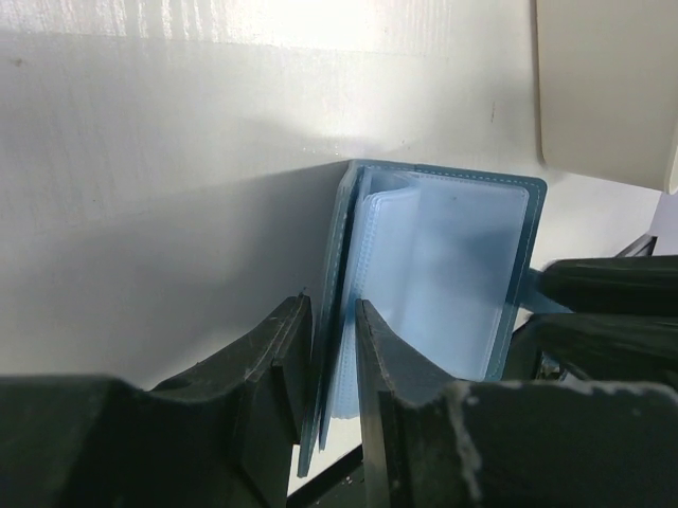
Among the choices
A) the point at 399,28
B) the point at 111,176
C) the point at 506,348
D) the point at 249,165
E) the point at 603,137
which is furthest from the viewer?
the point at 603,137

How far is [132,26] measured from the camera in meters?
0.109

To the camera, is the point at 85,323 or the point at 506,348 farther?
the point at 506,348

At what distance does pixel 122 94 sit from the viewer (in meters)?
0.112

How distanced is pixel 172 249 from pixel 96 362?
0.140 feet

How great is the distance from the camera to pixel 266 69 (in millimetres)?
138

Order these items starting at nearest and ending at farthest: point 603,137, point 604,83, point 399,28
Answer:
point 399,28 < point 604,83 < point 603,137

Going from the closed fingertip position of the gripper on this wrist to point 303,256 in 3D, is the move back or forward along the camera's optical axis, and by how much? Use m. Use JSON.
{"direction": "forward", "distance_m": 0.026}

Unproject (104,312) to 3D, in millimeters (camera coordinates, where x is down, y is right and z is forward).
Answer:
(17, -73, 127)

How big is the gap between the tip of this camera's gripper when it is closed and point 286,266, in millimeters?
30

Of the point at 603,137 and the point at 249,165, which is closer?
the point at 249,165

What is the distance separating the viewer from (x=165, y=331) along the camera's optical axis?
14.3cm

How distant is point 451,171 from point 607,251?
445mm

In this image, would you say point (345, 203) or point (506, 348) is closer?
point (345, 203)

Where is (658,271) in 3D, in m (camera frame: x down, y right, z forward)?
(0.005, 0.102, 0.131)

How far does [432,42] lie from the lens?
0.612ft

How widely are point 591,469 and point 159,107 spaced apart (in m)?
0.128

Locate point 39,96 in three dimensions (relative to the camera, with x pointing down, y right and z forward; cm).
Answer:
(-3.9, -7.4, 10.0)

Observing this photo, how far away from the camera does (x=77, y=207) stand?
0.372ft

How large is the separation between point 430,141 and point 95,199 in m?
0.153

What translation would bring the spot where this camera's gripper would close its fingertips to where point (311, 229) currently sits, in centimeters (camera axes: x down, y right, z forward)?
(-2.8, -0.8, 2.4)

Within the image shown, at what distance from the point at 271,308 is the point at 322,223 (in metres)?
0.041

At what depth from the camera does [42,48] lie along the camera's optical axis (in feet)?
0.322

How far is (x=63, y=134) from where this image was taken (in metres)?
0.106

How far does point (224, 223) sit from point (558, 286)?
0.410 feet

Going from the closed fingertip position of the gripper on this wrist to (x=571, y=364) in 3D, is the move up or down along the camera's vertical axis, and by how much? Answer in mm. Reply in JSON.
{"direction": "down", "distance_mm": 20}

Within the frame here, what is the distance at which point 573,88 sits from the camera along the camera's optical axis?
0.243 metres
